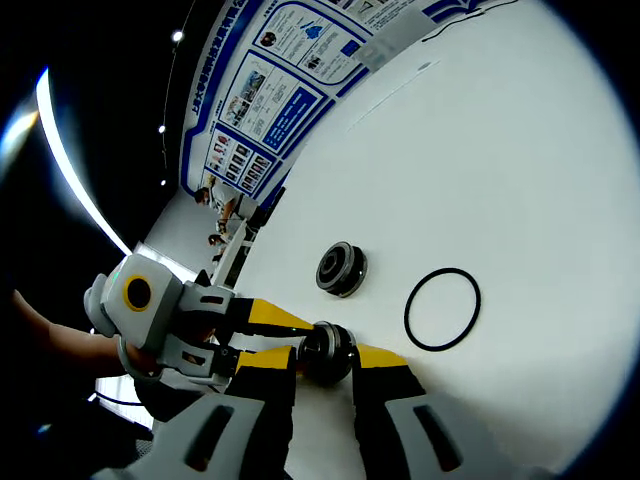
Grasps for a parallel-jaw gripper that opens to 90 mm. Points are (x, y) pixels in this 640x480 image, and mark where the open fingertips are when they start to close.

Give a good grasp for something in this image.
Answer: [[325, 305], [364, 237]]

